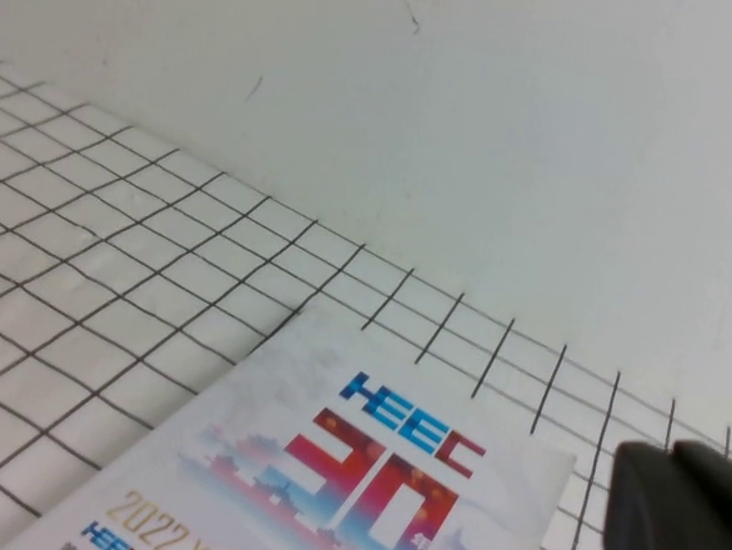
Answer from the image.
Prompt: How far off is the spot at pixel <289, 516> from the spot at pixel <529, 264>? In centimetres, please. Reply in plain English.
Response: Straight-line distance, the spot at pixel <529, 264> to the spot at pixel <289, 516>: 31 centimetres.

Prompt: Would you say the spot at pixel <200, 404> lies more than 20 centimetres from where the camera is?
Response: yes

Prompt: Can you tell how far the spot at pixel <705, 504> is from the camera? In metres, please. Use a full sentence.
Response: The spot at pixel <705, 504> lies at roughly 0.09 metres from the camera.

